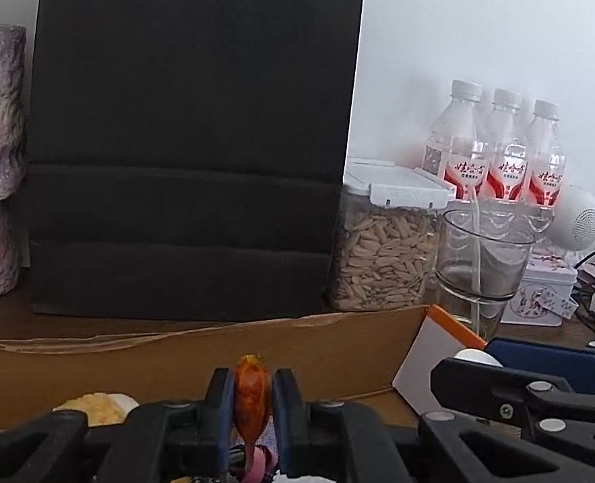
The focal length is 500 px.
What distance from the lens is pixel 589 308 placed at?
52.7cm

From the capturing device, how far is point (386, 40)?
0.496m

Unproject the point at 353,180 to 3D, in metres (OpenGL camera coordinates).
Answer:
(0.049, 0.053, -0.436)

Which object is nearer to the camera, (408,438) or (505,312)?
(408,438)

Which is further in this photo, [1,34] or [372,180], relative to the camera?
[372,180]

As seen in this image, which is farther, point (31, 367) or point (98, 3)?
point (98, 3)

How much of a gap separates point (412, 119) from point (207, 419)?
0.491 meters

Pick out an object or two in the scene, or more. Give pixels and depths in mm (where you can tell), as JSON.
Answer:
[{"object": "black paper bag", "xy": [191, 129], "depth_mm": 378}, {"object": "glass", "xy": [481, 264]}, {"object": "small orange wrapped candy", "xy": [250, 399], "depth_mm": 125}]

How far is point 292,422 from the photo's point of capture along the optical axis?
99 mm

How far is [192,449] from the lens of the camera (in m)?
0.086

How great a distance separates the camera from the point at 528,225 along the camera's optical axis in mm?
553

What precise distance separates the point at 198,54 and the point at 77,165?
0.419 feet

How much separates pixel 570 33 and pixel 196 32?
1.570ft

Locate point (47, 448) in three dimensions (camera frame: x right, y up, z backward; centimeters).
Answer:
(-4.2, -3.5, -7.3)

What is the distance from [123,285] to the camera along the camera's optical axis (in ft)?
1.319

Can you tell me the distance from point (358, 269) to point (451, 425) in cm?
36.4

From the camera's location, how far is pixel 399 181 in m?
0.453

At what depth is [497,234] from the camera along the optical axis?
453 millimetres
